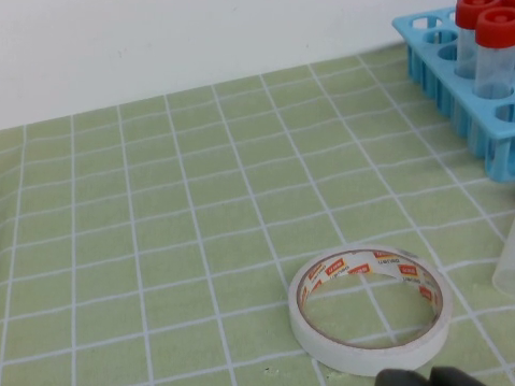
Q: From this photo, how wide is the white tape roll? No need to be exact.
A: Maybe 94 millimeters.
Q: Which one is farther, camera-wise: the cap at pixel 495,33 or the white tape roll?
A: The cap is the more distant one.
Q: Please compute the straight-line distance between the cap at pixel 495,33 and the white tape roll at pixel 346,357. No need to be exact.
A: Somewhere around 257 millimeters.
